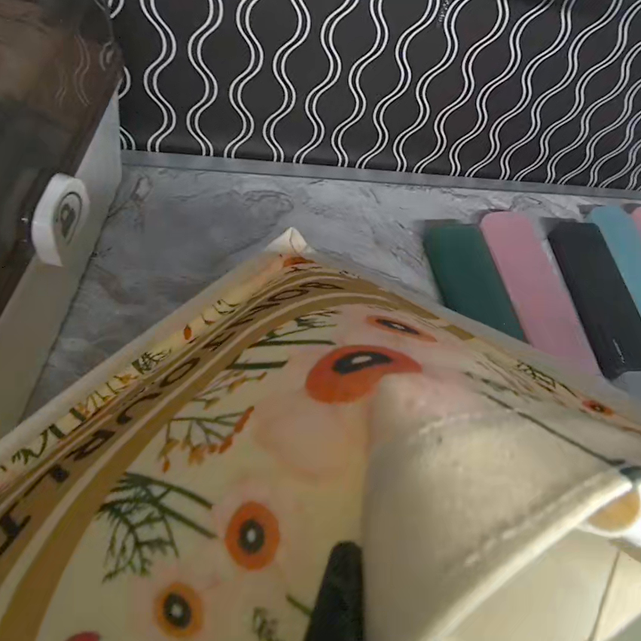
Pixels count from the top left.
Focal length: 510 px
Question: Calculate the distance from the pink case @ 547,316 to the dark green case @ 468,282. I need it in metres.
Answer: That's roughly 0.105 m.

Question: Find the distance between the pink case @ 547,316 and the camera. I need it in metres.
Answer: The depth is 0.602 m.

